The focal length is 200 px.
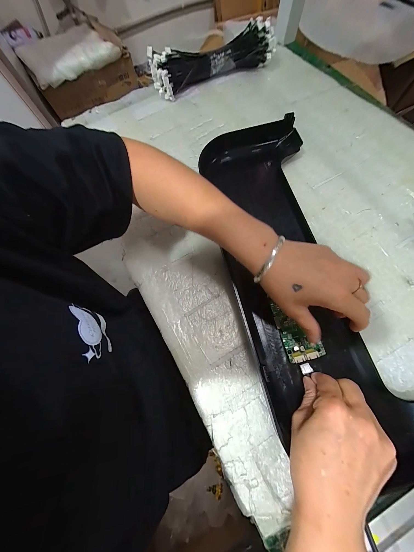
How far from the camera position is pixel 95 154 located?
19.1 cm

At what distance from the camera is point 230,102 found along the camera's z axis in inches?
15.59

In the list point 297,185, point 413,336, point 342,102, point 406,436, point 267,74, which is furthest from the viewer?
point 267,74

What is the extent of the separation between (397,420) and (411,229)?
0.27 m

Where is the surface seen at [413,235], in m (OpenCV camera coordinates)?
(0.320, -0.062, 0.311)

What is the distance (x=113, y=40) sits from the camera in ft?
3.50

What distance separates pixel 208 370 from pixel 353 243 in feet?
0.95

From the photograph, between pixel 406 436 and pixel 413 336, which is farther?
pixel 413 336

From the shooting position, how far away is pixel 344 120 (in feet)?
1.28

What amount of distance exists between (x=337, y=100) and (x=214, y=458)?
45.92 inches

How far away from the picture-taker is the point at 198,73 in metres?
0.44

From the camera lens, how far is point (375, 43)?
93.1cm

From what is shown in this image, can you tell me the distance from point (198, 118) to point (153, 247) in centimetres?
29.5

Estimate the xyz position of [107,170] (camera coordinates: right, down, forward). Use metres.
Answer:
(-0.097, -0.103, 0.196)

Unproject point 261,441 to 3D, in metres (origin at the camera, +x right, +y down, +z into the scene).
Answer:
(0.065, 0.196, 0.238)

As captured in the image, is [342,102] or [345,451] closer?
[345,451]

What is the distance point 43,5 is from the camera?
33.94 inches

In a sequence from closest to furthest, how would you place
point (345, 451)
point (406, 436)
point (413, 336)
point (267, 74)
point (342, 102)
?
point (345, 451)
point (406, 436)
point (413, 336)
point (342, 102)
point (267, 74)

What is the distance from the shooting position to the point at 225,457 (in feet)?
0.78

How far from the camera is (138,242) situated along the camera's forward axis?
33.0cm

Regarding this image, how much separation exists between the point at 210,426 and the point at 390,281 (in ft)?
1.05

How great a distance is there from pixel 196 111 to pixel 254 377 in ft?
1.66
